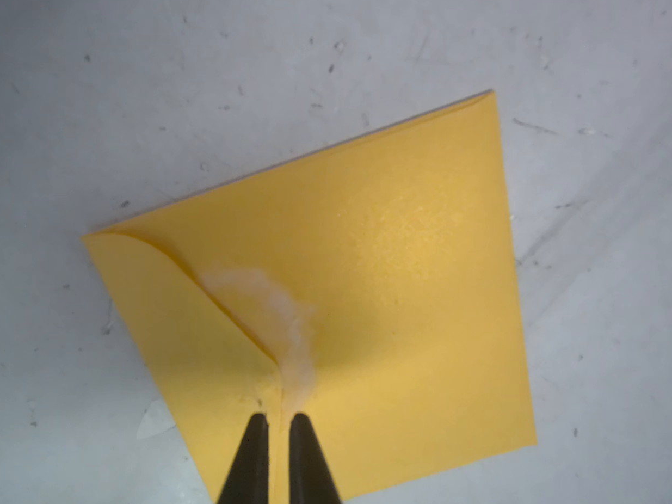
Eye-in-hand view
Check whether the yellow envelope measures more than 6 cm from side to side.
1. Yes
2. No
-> 1.
